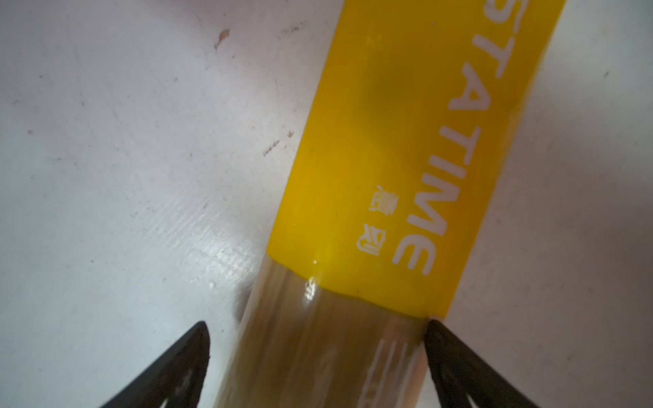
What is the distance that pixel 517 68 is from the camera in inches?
3.20

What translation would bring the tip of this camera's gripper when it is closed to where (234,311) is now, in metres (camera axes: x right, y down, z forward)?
(-0.038, 0.000, 0.019)

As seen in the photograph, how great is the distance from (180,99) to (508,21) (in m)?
0.14

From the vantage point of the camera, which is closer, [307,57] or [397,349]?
[397,349]

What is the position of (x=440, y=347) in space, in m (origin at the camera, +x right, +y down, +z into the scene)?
(0.046, 0.049, 0.083)

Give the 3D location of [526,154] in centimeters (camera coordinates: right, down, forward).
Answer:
(9.8, -2.1, 10.5)

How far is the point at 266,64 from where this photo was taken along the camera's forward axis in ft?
0.36

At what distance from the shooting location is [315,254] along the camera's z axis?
0.08 meters

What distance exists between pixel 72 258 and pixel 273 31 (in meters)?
0.15

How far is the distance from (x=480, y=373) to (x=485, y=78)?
8.8cm

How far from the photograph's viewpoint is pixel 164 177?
0.373 ft

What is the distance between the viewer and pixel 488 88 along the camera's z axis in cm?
8.0

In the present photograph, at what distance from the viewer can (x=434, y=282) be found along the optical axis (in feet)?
0.28

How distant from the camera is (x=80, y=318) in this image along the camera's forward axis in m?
0.12

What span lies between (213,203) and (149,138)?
0.04 m

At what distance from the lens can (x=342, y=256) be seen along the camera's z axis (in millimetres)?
81

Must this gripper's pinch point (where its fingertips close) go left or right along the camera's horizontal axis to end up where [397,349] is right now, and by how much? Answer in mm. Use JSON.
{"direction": "right", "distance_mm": 32}

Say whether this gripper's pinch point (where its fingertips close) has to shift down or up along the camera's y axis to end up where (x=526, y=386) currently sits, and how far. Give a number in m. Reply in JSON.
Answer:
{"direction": "down", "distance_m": 0.029}

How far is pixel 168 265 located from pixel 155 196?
0.03 m

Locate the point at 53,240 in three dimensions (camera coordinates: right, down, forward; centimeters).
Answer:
(-13.5, 1.8, 11.8)

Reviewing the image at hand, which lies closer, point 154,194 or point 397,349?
point 397,349

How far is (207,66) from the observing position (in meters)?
0.11

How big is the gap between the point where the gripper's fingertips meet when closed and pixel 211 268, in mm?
57

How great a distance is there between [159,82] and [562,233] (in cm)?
20.2

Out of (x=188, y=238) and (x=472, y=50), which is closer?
(x=472, y=50)
